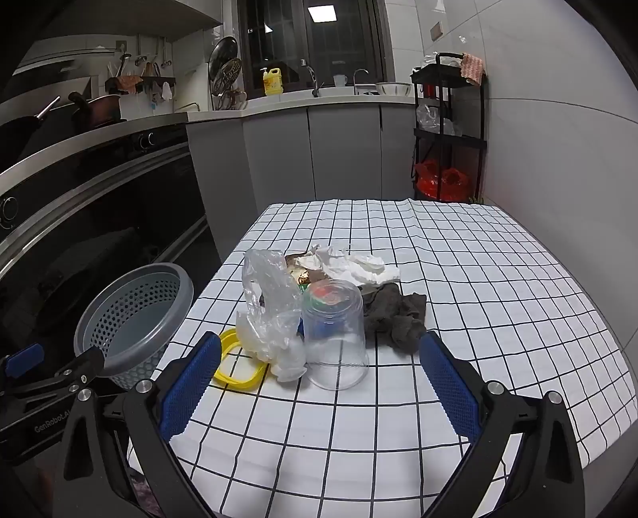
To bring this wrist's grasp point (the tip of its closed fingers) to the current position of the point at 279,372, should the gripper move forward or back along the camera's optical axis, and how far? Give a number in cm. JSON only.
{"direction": "forward", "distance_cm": 8.3}

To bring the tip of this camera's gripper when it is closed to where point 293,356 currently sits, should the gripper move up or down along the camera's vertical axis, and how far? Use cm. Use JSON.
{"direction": "down", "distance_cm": 4.0}

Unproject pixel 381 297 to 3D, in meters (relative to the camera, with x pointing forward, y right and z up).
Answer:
(0.271, 0.069, -0.030)

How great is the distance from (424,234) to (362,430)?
15.09 inches

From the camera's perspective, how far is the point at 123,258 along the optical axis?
18.14 inches

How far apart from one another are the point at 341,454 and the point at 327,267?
0.202 m

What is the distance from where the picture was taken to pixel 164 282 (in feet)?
1.387

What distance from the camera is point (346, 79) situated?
4.364ft

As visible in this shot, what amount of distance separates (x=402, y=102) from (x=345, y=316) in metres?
1.156

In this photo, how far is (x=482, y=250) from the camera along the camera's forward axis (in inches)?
15.31

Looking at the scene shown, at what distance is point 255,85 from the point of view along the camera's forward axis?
143.9 cm

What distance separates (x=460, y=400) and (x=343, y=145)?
121.5cm

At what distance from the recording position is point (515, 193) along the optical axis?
552 millimetres

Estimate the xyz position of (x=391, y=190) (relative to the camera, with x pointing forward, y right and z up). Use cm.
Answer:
(118.5, 36.8, 41.8)

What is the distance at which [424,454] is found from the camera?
0.146 m

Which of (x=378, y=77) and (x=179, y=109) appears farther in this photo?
(x=378, y=77)

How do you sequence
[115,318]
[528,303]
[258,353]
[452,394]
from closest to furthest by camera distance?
[452,394] → [258,353] → [528,303] → [115,318]

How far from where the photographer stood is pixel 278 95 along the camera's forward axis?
55.07 inches

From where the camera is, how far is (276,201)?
1.300m

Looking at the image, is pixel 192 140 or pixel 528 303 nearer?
pixel 528 303

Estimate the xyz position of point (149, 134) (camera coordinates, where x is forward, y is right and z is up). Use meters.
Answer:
(0.479, -0.480, 0.385)

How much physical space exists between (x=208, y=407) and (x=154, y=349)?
0.402 feet

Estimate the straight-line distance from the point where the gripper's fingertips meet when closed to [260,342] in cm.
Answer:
11.0

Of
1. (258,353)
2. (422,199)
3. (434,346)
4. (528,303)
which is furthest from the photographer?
(422,199)

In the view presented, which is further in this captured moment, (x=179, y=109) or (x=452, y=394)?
(x=179, y=109)

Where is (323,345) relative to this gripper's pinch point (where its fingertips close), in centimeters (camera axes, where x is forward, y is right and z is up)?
(6.4, 0.2, -2.3)

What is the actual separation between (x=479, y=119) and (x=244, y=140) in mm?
1107
